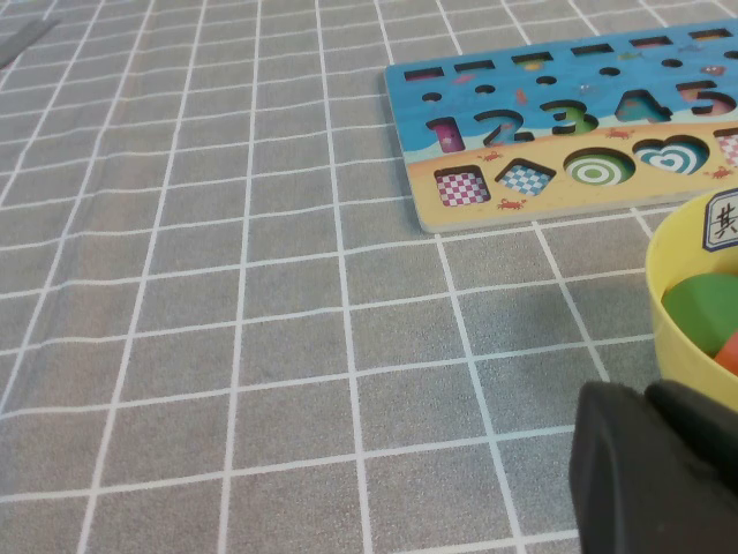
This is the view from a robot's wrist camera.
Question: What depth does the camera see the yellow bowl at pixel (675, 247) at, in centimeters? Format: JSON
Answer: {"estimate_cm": 27.2}

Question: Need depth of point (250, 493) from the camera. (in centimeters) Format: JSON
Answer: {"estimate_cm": 26.3}

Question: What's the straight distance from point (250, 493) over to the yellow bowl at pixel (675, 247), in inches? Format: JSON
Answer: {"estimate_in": 7.4}

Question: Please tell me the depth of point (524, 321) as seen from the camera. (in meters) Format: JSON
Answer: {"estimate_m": 0.312}

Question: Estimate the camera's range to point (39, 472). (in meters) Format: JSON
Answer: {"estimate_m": 0.283}

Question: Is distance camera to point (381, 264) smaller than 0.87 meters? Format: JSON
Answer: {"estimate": true}

